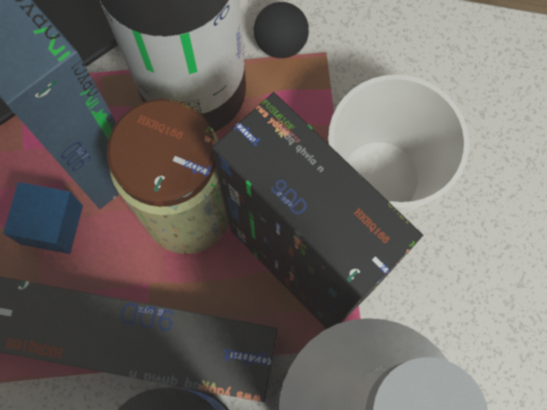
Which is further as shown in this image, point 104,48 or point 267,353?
point 104,48

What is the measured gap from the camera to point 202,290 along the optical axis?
19.86 inches

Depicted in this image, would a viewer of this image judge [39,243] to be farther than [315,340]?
Yes

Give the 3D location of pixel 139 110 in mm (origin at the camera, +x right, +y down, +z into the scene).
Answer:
(-70, -50, 394)

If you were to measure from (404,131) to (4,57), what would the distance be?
0.880 ft

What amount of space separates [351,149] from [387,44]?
93 millimetres

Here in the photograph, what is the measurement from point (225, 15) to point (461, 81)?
21.9 cm

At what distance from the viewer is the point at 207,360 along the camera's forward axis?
45.5 cm

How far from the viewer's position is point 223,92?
18.96 inches

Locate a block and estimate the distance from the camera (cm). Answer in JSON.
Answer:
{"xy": [44, 218], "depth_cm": 48.1}

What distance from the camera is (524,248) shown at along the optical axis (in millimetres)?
515

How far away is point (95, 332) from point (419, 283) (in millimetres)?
215

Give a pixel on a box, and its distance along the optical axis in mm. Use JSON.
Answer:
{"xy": [308, 212], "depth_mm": 337}

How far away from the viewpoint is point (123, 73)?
54.5 cm

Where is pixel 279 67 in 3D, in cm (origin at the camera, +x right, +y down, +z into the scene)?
(0.5, -10.1, 54.7)

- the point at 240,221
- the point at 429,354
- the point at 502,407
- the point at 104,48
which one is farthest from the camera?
the point at 104,48

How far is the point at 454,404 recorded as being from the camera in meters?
0.20

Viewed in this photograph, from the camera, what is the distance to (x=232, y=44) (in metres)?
0.44

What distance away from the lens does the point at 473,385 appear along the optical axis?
196 mm
